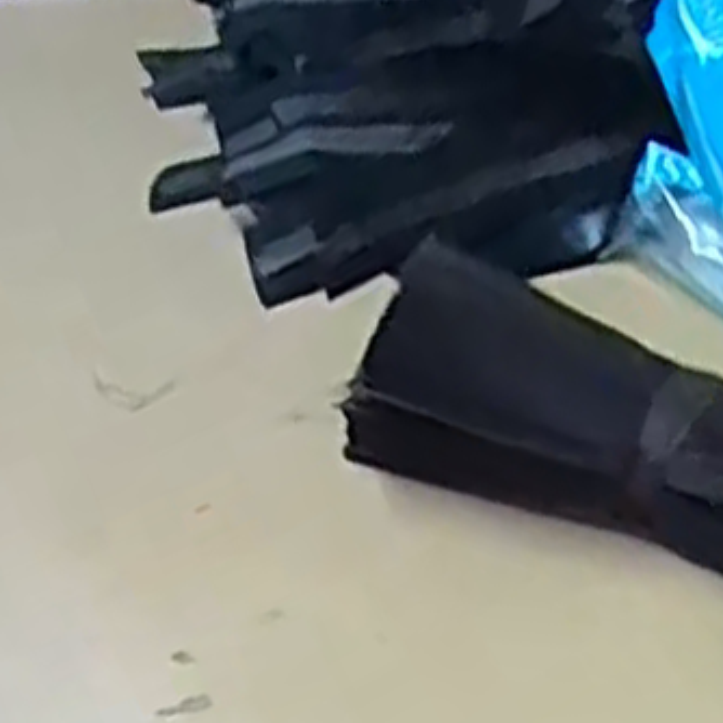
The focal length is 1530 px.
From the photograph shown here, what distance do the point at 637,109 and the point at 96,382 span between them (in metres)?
0.33

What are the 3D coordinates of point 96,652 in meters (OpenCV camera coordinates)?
(-0.091, 0.100, 0.526)

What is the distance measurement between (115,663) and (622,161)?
0.42 m

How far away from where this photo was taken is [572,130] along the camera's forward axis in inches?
31.79

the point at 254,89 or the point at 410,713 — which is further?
the point at 254,89

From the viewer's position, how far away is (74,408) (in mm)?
644

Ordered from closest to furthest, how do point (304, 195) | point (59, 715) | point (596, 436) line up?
point (59, 715) < point (596, 436) < point (304, 195)

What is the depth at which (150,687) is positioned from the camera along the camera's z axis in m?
0.52

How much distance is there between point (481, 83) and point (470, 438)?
0.867ft

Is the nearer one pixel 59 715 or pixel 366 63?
pixel 59 715

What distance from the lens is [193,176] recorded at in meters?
0.82

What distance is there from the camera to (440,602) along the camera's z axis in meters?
0.57

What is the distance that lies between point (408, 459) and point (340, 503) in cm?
4.0

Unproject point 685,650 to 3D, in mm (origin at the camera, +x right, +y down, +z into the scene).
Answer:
(118, 106, 554)

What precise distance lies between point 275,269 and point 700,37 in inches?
9.12

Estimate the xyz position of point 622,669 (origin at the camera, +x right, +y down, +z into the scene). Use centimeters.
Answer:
(9.4, 11.1, 54.4)

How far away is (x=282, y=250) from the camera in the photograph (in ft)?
2.42

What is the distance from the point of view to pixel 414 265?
0.64 metres

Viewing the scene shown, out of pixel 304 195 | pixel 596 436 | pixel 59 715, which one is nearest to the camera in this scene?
pixel 59 715

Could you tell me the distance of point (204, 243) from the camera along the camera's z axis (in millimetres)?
763

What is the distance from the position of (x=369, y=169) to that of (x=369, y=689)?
1.073 feet

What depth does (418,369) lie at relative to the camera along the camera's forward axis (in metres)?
0.61
